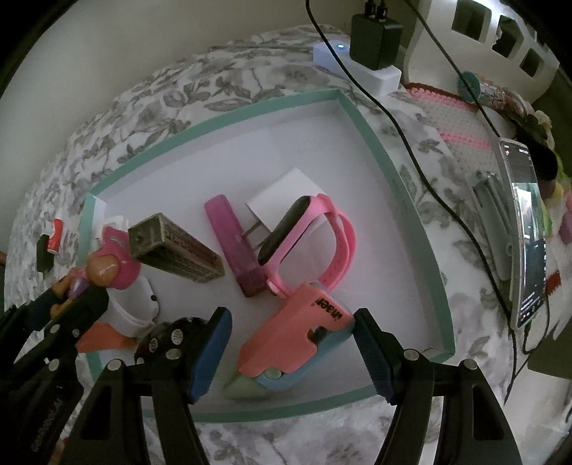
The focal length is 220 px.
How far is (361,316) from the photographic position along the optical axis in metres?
0.103

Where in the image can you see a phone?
[525,229]

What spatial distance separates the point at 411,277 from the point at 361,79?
8.51 inches

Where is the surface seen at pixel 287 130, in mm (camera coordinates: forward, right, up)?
(179, -2, 110)

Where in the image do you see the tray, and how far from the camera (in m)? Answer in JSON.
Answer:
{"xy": [381, 232], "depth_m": 0.149}

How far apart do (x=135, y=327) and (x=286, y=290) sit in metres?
0.114

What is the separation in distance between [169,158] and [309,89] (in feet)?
0.554

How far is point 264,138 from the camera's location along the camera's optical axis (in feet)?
0.590

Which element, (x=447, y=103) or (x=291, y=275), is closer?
(x=291, y=275)

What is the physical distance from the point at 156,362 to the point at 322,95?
22.2cm

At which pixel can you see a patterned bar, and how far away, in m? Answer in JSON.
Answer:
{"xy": [175, 246], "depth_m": 0.087}

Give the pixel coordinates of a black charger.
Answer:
(372, 46)

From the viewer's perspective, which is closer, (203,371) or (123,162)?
(203,371)

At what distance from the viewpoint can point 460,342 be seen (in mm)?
124

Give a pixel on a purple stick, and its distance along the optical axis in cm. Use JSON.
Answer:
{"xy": [232, 236], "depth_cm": 15.1}

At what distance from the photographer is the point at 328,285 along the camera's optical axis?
5.22 inches

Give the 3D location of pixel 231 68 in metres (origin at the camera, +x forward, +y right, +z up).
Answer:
(0.228, -0.084, 0.266)

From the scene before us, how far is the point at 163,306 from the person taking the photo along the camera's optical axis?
15.3 cm

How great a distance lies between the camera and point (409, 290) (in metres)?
0.137

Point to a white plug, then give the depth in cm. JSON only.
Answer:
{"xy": [286, 193], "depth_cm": 13.4}

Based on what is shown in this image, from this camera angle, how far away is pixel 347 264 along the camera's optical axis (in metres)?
0.133

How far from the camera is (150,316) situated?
0.140 m

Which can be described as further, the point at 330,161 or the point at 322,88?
the point at 322,88
